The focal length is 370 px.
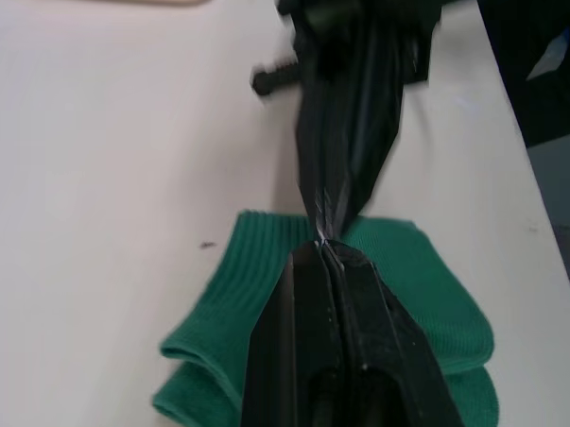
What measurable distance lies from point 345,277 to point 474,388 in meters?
0.088

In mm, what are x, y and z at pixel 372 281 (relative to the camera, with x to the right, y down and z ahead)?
(17, 13, 72)

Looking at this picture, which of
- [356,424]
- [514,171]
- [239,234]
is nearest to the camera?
[356,424]

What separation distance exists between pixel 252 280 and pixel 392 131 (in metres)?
0.069

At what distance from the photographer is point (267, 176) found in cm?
20.3

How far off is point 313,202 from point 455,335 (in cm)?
6.9

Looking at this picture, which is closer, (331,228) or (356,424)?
(356,424)

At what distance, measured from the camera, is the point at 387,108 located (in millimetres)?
117

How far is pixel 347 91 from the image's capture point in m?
0.119

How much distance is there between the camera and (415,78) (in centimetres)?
14.0

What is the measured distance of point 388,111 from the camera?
0.117m

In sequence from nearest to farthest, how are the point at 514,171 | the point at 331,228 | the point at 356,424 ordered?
the point at 356,424, the point at 331,228, the point at 514,171

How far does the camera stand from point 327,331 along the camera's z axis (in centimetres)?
6.1

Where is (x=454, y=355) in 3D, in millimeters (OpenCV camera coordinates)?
(55, 46, 120)

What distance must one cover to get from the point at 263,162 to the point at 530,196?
0.147 metres

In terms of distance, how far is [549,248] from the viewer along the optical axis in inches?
7.12

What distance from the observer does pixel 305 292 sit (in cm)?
6.9

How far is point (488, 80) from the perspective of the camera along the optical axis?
0.263 m

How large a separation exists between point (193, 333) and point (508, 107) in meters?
0.246

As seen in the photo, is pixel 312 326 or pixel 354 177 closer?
pixel 312 326

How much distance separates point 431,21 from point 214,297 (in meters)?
0.125

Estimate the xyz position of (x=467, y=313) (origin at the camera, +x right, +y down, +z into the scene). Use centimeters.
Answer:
(6.7, 3.7, 13.5)
